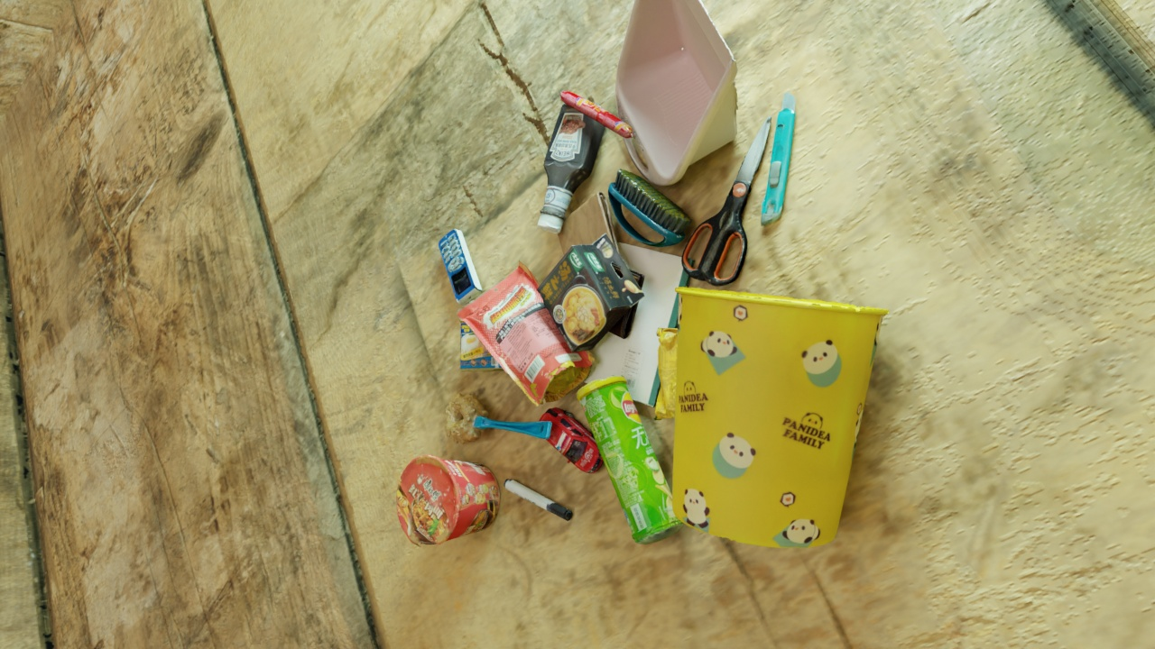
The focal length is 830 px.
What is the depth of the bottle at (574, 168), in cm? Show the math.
Edge pixels: (584, 114), (548, 231)
True span across the view ≈ 18.3 cm
Span in pixels = sqrt((584 - 548)^2 + (231 - 114)^2) = 122 px
Depth = focal length * true span / span in pixels = 830 * 18.3 / 122 = 124.5 cm
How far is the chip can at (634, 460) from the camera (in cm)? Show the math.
Edge pixels: (598, 380), (661, 538)
True span across the view ≈ 22.7 cm
Span in pixels = sqrt((661 - 598)^2 + (538 - 380)^2) = 170 px
Depth = focal length * true span / span in pixels = 830 * 22.7 / 170 = 110.8 cm
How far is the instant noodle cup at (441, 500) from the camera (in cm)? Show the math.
Edge pixels: (396, 500), (500, 500)
True span across the view ≈ 16.1 cm
Span in pixels = 500 - 396 = 104 px
Depth = focal length * true span / span in pixels = 830 * 16.1 / 104 = 128.5 cm
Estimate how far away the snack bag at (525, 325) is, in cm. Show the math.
Edge pixels: (487, 289), (567, 394)
True span across the view ≈ 19.3 cm
Span in pixels = sqrt((567 - 487)^2 + (394 - 289)^2) = 132 px
Depth = focal length * true span / span in pixels = 830 * 19.3 / 132 = 121.4 cm
